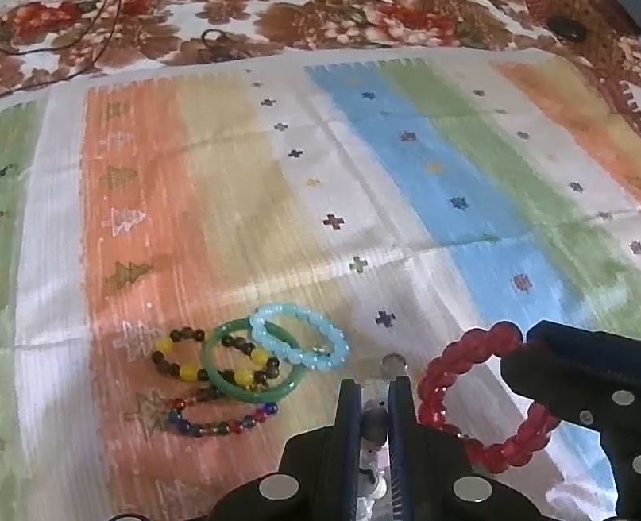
Need the camera-distance difference: point x=266, y=165 minus point x=326, y=407. (in centimeters) Roughly is fine.
18 centimeters
Tell me how far into the scene point x=195, y=285 sits, measured from the camera. (in centimeters) Roughly is fine.
40 centimeters
Can you tell how far point x=438, y=318 is from the camera? (in centimeters) Roughly is fine.
39 centimeters
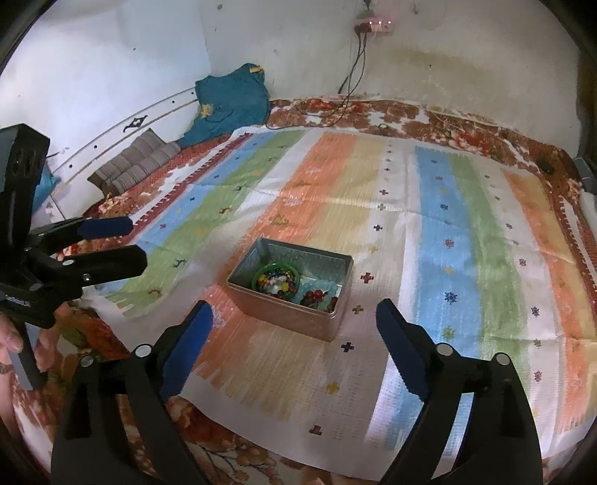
Need the camera-distance difference: point x=241, y=244 minus point x=215, y=432. (in centimeters) Roughly is fine.
24 centimeters
Tell me how far into the scene point x=456, y=254 sits, measured from the camera. (in centimeters) Roughly is fine.
34 centimeters
Can you tell how far point x=380, y=190 is from the camera? (in centimeters) Roughly is fine.
48 centimeters
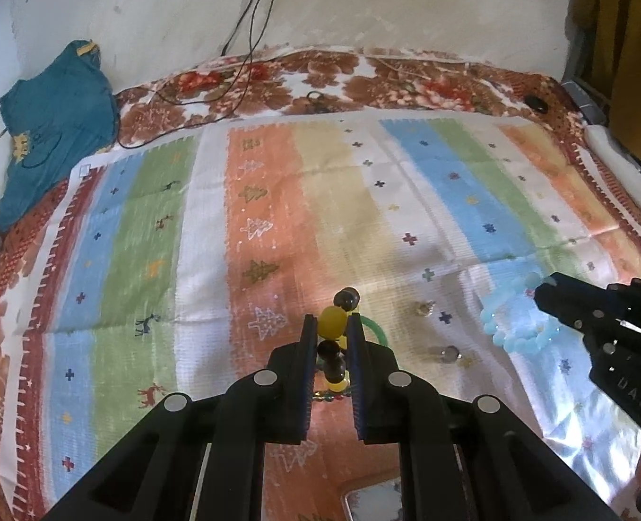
Need the camera-distance difference: point x=147, y=71 minus point x=404, y=331. (in centimeters) Roughly is fine.
35 centimeters
Tell me how far into the scene point x=460, y=336 sits, measured from the camera. (in centimeters) Roughly is fine.
28 centimeters
Can you tell how far point x=347, y=416 is from the camera? (in centimeters) Roughly is fine.
24 centimeters
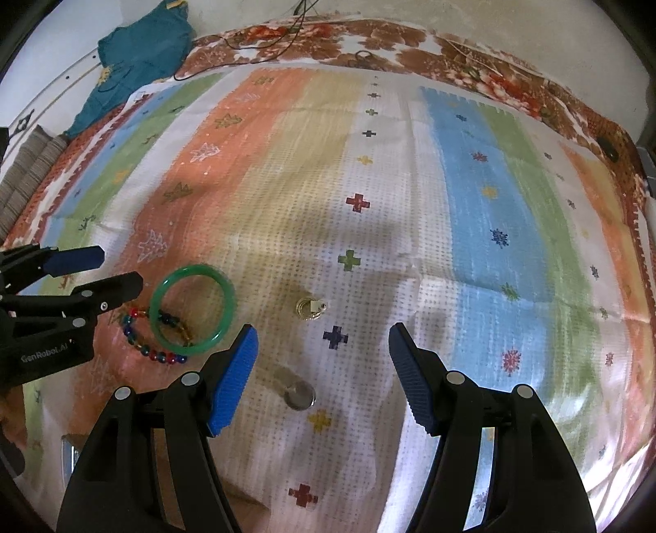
Need the camera-distance difference: point x=121, y=201 minus point x=365, y=360. (in centimeters) Roughly is fine.
7 centimeters
Tell me how far into the scene point x=196, y=312 sits, measured from the camera. (in centimeters) Roughly is fine.
18 centimeters
Can you tell how far point x=176, y=277 is from the camera? (in centimeters) Roughly is fine.
19 centimeters
